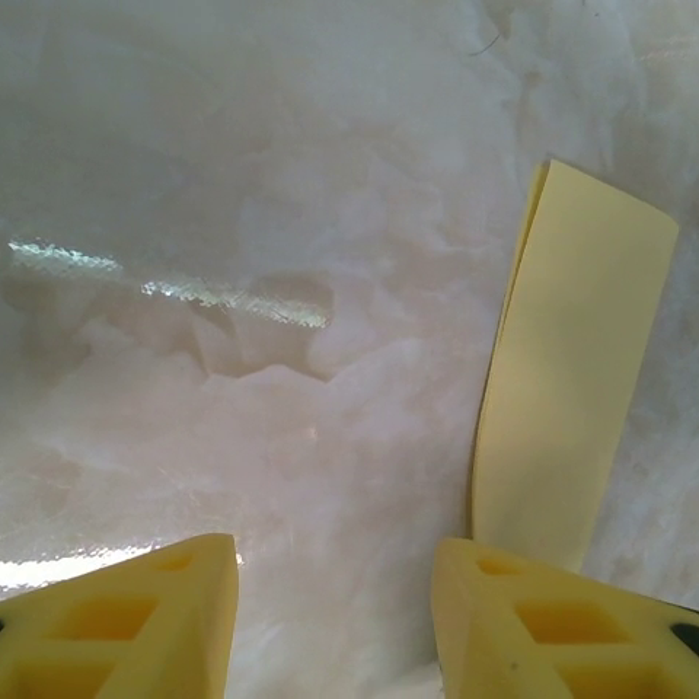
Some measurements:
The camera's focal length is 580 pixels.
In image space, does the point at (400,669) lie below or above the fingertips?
below
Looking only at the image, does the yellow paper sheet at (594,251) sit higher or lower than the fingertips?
higher
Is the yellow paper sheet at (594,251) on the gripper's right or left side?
right
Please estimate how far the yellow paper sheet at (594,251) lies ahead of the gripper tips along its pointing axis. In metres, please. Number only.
0.138
